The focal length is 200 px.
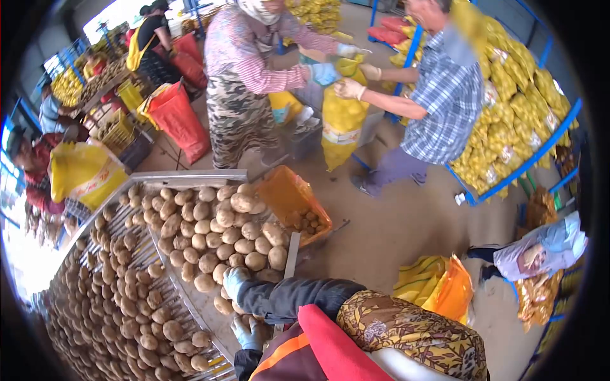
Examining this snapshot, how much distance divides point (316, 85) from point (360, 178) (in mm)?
751

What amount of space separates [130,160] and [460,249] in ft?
10.447

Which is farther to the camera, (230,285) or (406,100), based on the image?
(406,100)

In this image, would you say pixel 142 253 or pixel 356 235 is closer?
pixel 142 253

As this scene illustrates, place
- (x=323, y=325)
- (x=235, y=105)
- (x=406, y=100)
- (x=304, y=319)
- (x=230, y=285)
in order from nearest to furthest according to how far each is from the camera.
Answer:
(x=323, y=325) < (x=304, y=319) < (x=230, y=285) < (x=406, y=100) < (x=235, y=105)

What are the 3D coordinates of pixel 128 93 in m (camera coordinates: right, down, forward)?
(-1.802, -1.019, 1.306)

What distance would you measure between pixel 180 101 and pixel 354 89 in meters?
1.082

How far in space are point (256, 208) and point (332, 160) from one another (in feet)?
2.224

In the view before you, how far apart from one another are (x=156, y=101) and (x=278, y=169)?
45.68 inches

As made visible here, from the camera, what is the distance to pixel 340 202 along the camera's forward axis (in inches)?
58.46

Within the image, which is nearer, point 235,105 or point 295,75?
point 295,75

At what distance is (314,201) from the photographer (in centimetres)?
69.6

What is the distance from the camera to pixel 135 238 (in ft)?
1.798

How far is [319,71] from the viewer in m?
0.577

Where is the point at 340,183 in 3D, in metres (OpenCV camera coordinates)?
(0.328, -0.040, 1.433)

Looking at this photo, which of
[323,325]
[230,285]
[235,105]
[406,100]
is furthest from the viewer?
[235,105]

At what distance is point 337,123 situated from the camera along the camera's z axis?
89.1 centimetres

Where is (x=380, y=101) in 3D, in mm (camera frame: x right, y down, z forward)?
(303, -317, 608)

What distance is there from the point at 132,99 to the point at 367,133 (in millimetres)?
2271

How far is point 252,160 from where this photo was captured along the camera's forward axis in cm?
152.5

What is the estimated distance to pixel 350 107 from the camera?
73.6cm

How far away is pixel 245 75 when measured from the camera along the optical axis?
538mm

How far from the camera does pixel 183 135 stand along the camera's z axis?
1.340m
